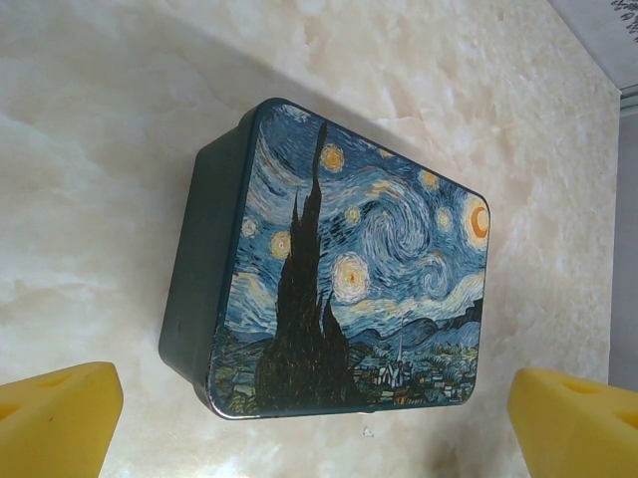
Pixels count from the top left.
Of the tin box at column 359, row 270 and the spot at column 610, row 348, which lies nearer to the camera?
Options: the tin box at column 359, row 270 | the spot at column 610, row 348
the tin box at column 359, row 270

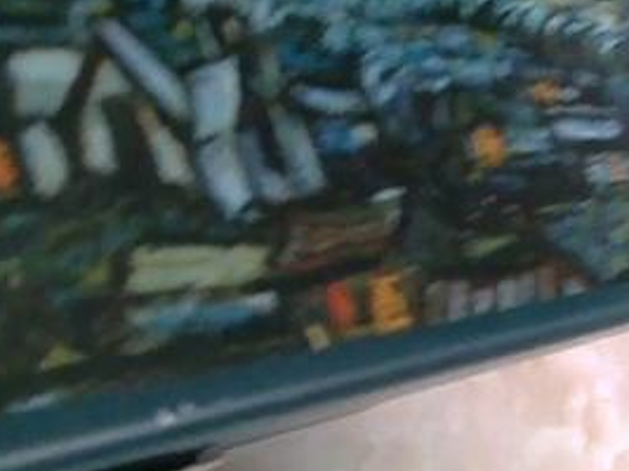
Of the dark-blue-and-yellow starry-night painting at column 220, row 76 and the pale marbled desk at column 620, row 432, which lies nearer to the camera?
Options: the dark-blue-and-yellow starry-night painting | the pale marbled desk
the dark-blue-and-yellow starry-night painting

